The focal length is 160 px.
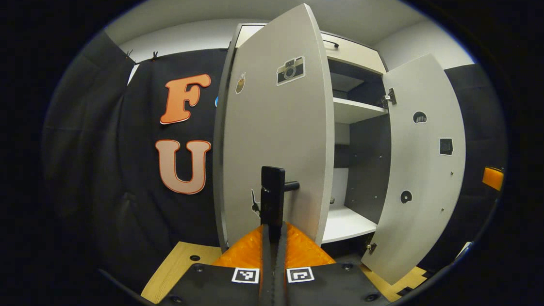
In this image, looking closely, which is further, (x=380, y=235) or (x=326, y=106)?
(x=380, y=235)

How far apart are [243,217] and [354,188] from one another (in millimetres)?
475

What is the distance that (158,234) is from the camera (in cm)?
66.3

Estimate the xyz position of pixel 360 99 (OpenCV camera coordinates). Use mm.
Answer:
(345, -236, 499)

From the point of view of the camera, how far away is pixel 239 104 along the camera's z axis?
0.27 meters

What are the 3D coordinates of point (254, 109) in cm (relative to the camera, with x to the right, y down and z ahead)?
(-2.7, -7.5, 22.9)

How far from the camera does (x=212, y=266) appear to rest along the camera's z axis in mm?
61

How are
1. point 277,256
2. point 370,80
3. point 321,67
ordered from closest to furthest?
point 277,256
point 321,67
point 370,80

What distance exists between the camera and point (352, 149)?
22.55 inches

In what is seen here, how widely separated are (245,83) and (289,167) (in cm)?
19.9

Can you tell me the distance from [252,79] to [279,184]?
20.9 centimetres

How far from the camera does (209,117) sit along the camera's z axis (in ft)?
2.40

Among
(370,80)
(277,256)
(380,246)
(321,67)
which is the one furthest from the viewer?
(370,80)

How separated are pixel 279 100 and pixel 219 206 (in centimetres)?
26.9

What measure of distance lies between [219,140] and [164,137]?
600mm

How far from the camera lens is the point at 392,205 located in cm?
29.8

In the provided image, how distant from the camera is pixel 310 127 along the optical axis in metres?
0.14

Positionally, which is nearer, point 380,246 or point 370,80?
point 380,246

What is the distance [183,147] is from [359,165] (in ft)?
2.65

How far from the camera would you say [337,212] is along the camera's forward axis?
1.694 ft

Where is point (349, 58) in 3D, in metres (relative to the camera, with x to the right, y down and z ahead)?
(0.215, -0.297, 0.312)

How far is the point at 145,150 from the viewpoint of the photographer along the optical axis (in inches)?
26.55

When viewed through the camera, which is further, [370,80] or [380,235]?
[370,80]
